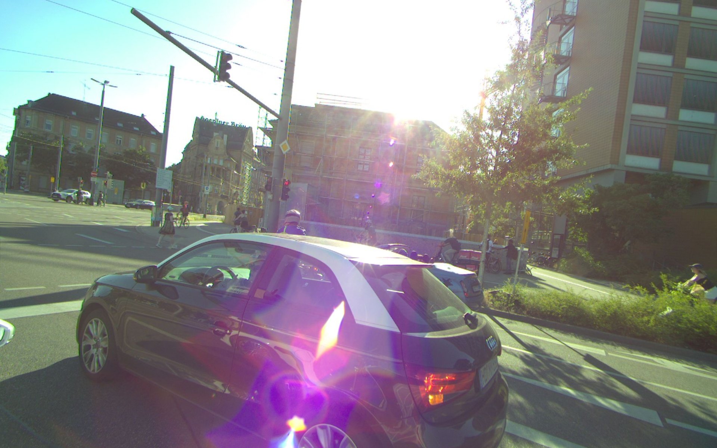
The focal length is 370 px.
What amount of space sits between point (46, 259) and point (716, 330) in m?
14.5

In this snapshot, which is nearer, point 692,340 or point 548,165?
point 692,340

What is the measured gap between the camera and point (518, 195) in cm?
916

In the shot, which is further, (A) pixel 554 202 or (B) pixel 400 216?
(B) pixel 400 216

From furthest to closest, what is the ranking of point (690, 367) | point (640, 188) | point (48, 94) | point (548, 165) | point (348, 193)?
point (48, 94) → point (348, 193) → point (640, 188) → point (548, 165) → point (690, 367)

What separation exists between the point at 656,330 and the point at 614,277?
17508 mm

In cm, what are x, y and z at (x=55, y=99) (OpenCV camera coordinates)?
(-6206, -2638, 7508)

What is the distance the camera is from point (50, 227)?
1640 cm

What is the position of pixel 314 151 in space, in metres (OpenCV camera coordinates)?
(-4.75, -8.39, 38.82)

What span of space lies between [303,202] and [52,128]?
72.6 m

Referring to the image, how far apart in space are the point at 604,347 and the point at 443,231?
28.0 m

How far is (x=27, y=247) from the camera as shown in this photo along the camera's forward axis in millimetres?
10142

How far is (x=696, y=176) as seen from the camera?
1035 inches

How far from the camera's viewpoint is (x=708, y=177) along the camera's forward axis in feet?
86.2

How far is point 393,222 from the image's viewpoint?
3880 cm

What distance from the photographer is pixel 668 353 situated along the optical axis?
7288mm

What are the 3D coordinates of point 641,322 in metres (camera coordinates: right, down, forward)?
(6.08, 1.85, 7.97)

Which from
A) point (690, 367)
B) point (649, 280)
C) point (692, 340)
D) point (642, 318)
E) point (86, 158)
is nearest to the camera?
point (690, 367)

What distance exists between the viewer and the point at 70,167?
69.7m

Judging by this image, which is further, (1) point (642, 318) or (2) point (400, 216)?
(2) point (400, 216)

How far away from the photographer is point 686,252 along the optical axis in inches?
954

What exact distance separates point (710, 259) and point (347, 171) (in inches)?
1118

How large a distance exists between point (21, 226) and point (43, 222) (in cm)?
313
